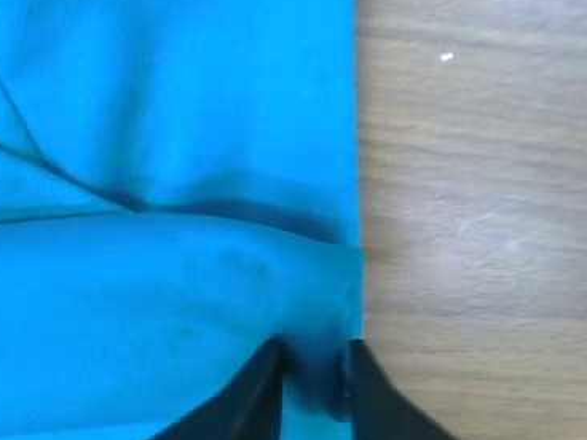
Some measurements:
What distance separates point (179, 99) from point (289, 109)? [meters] 0.026
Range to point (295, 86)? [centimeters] 14.8
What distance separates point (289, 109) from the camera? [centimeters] 14.9
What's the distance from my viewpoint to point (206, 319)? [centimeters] 14.5
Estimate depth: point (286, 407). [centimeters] 15.5
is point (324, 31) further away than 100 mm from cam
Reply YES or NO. YES
